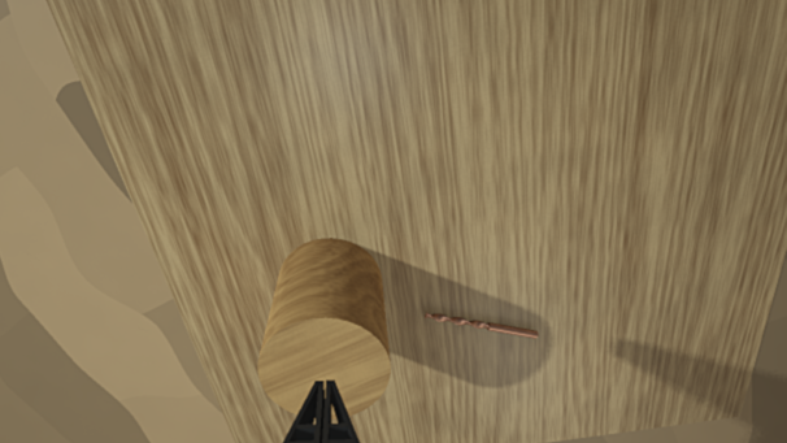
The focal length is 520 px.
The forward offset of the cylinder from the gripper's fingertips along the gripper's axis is 4.1 cm.
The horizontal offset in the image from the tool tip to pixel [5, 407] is 20.4 cm left.
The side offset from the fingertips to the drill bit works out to 8.2 cm right.
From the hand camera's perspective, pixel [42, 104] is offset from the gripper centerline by 7.0 cm up.
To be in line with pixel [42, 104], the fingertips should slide 12.5 cm left.
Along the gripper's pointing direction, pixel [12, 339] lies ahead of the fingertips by 11.6 cm.
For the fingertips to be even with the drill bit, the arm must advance 10.8 cm.
